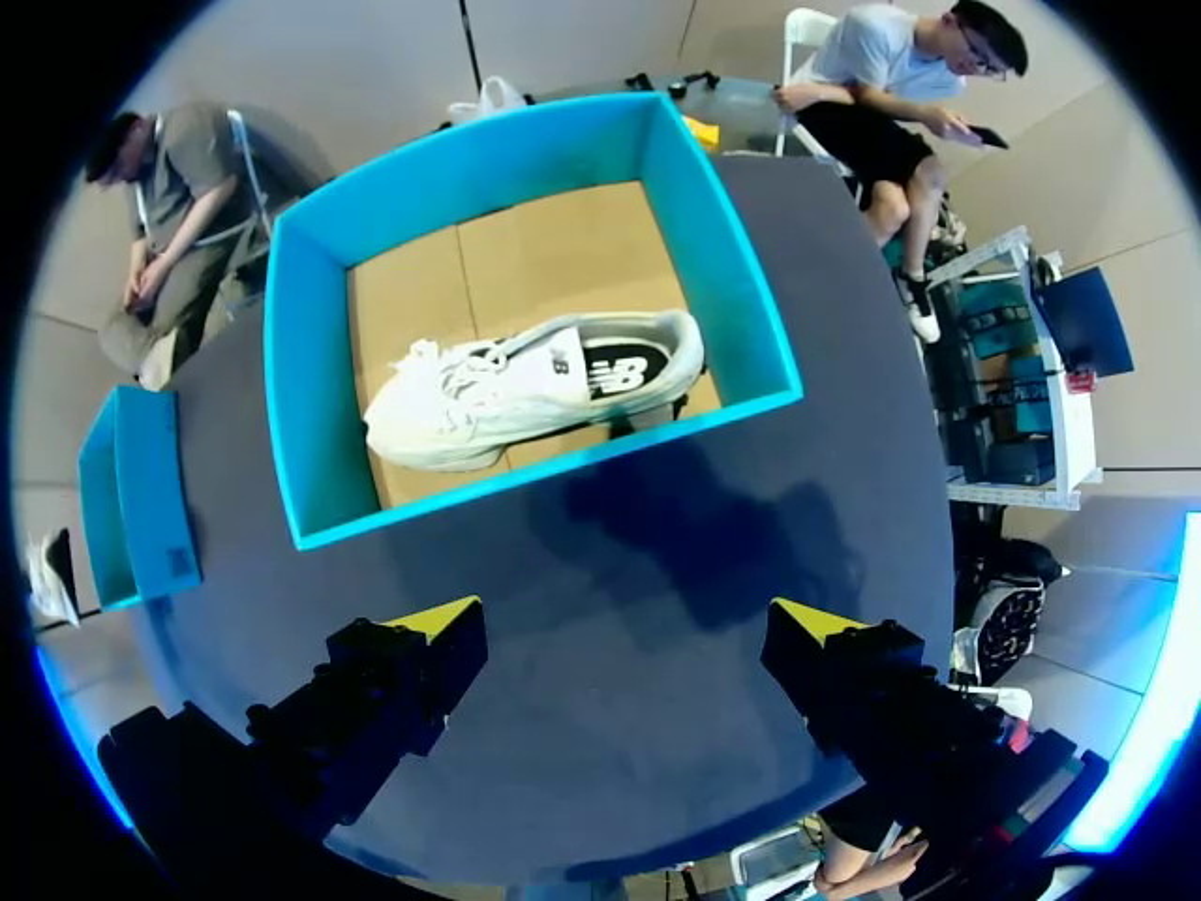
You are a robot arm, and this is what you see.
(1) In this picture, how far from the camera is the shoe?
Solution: 10.3 inches
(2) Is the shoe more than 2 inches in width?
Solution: Yes
